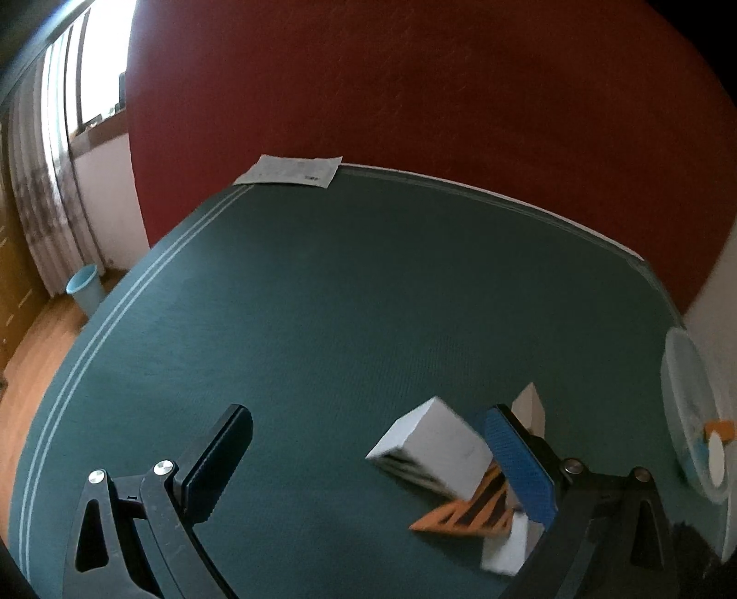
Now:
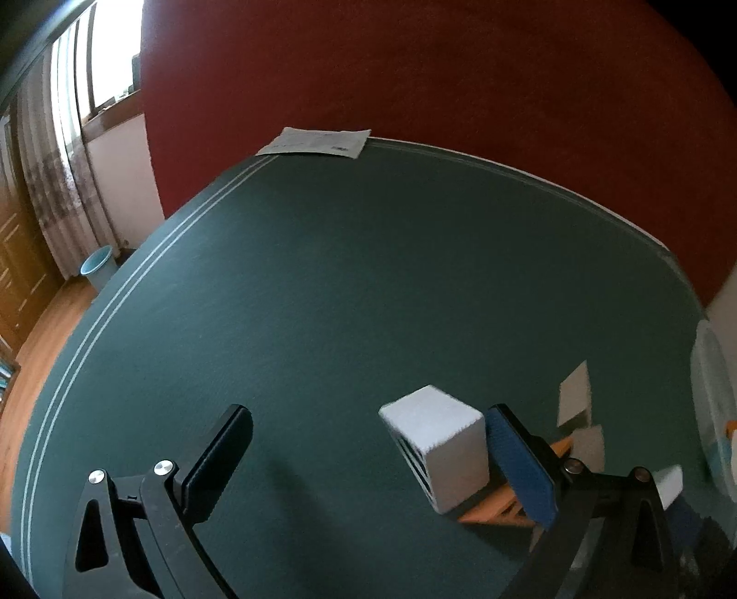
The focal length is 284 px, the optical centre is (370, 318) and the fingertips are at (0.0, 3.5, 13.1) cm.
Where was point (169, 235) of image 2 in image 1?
[159, 259]
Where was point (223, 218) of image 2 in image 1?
[207, 245]
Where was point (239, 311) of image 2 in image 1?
[228, 332]
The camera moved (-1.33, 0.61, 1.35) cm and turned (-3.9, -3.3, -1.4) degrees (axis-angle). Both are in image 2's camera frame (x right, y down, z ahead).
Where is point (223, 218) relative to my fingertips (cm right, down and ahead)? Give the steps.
Same point in image 1: (207, 245)
Lens distortion: too large to triangulate
Depth ≈ 21.9 cm
Right of the camera ≈ -13.2 cm
Down from the camera ≈ -9.0 cm
From the fingertips = (right, down, depth) − fingertips = (-13.2, -9.0, 21.9) − (0.0, 3.5, 13.1) = (-13.2, -12.5, 8.8) cm
If I closed now, would that point be between the fingertips? no
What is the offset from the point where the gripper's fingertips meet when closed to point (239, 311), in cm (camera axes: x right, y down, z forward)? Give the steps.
Same point in image 1: (228, 332)
Lens distortion: small
Corrected for the turn = (228, 332) rotated by (3.9, 3.3, 1.4) degrees = (248, 309)
Disparity in x = 248 − 239 = 9 px, too small to triangulate
Depth ≈ 15.5 cm
Right of the camera ≈ -7.7 cm
Down from the camera ≈ -0.4 cm
From the fingertips = (right, down, depth) − fingertips = (-7.7, -0.4, 15.5) − (0.0, 3.5, 13.1) = (-7.7, -3.9, 2.4) cm
If I closed now, would that point be between the fingertips? no
